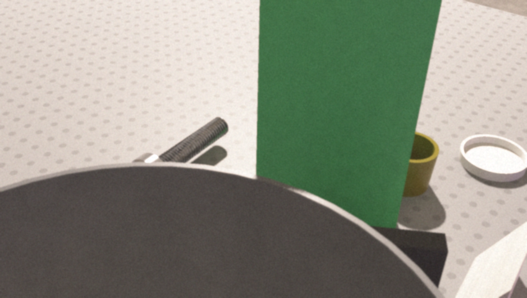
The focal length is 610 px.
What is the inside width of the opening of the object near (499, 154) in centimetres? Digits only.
4.7

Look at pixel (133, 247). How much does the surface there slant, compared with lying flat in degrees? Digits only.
67

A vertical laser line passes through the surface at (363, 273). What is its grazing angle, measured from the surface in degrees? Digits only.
11

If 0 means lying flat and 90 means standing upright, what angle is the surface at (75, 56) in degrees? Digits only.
0

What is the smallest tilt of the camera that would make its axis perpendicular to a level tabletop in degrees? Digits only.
54

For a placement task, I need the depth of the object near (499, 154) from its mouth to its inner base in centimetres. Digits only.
0.6

